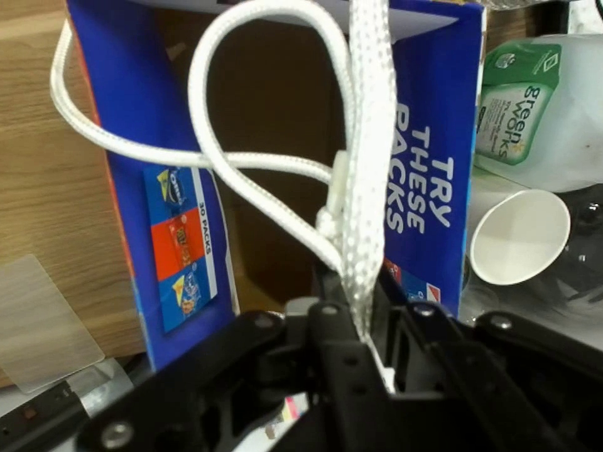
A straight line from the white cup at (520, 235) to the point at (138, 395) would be 15.2 inches long.
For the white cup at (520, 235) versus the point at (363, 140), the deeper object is the white cup at (520, 235).
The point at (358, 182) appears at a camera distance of 6.3 inches.
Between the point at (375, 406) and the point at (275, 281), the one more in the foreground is the point at (375, 406).
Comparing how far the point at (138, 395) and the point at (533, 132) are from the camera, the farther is the point at (533, 132).
